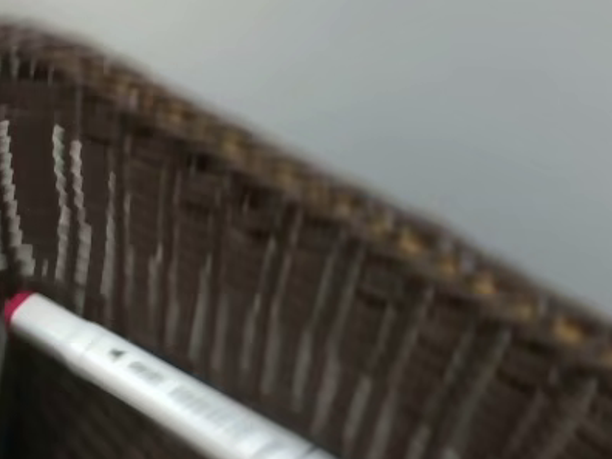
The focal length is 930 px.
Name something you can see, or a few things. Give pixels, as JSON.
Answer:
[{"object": "white marker", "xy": [167, 396]}]

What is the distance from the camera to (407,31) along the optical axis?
295 millimetres

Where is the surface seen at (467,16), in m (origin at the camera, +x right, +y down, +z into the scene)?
(0.048, -0.063, 0.280)

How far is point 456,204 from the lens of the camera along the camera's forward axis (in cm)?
32.8

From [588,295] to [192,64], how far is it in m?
0.171

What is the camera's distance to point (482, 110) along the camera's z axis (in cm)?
29.7

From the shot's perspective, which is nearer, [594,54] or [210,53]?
[594,54]

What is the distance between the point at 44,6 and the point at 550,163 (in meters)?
0.220

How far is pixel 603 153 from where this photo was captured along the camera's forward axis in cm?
28.1

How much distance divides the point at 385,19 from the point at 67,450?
0.561 ft

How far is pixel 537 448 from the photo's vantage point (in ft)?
0.871

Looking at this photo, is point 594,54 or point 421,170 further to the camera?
point 421,170

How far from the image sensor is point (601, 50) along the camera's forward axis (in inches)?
10.29

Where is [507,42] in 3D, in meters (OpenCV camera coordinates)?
(0.060, -0.055, 0.277)

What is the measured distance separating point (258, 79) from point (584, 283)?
13.8 centimetres

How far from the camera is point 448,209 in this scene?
332mm

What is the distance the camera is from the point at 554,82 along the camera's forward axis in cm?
27.6

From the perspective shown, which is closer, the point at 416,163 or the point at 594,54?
the point at 594,54
